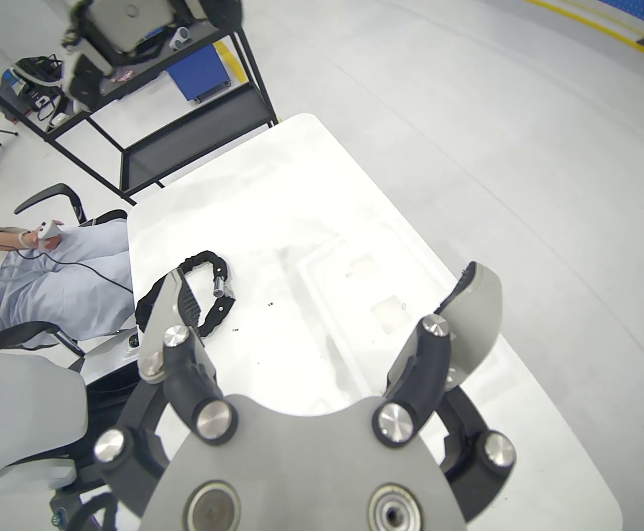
### Of pixel x=503, y=55 and pixel x=285, y=19, which has the smaller depth? Use a full sentence.
The nearer to the camera, of pixel x=503, y=55 and pixel x=285, y=19, is pixel x=503, y=55.

### Of pixel x=66, y=338 and pixel x=315, y=373, which has the smaller depth? Use a full sentence.
The nearer to the camera, of pixel x=66, y=338 and pixel x=315, y=373, is pixel x=315, y=373.

### Depth estimate for pixel x=435, y=197, please. A rough figure will do. Tell me briefly.
From the lens, pixel x=435, y=197 is about 44 in away.

### I'm wondering how far pixel x=66, y=338 is from pixel x=486, y=164. A rough figure will do. Use a full sentence.
Measured point to point, pixel x=486, y=164 and pixel x=66, y=338 are 71 in apart.

### Can you measure pixel x=315, y=373 to pixel x=215, y=129? A rough figure will do. Tell me briefly.
Pixel x=315, y=373 and pixel x=215, y=129 sit about 45 in from each other.

### Would you say pixel x=486, y=164 lies more than 31 in from where the camera is? (Y/N)
Y

### Estimate the distance from the camera to pixel x=215, y=129. A rough figure will do. Tell me briefly.
Judging by eye, pixel x=215, y=129 is 43 in from the camera.

